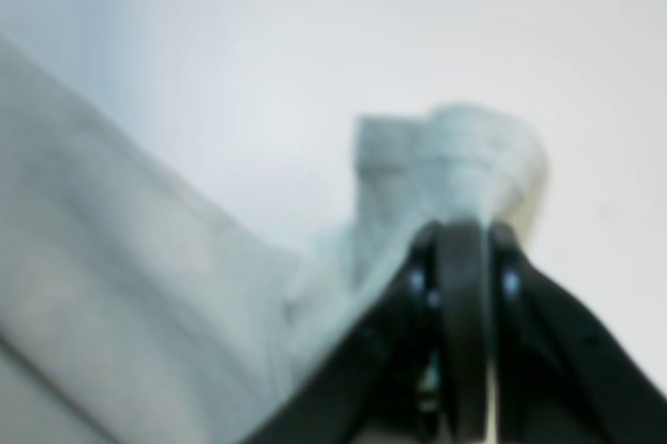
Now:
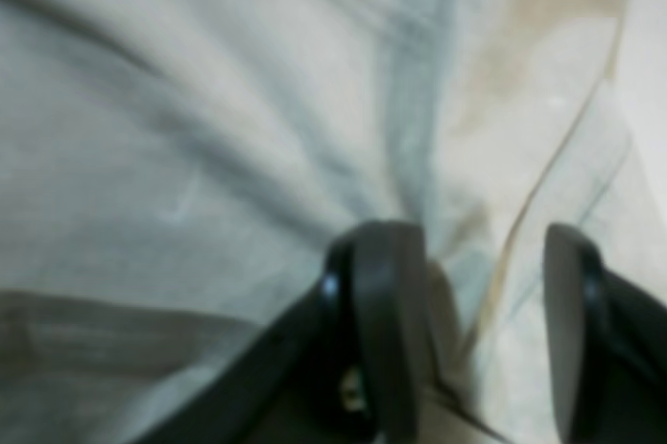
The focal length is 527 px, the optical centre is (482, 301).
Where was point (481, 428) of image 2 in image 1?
out of view
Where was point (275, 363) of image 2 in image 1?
on the gripper
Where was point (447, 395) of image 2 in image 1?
out of view
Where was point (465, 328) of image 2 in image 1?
out of view
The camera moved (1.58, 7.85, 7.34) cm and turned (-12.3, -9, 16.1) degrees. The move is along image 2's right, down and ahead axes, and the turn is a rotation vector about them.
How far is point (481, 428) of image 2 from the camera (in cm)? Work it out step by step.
In image 1: out of view, so can't triangulate
Depth by eye ≈ 12.3 cm
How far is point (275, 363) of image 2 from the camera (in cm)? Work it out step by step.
In image 1: it moves with the camera, so can't triangulate
Depth by eye ≈ 7.7 cm
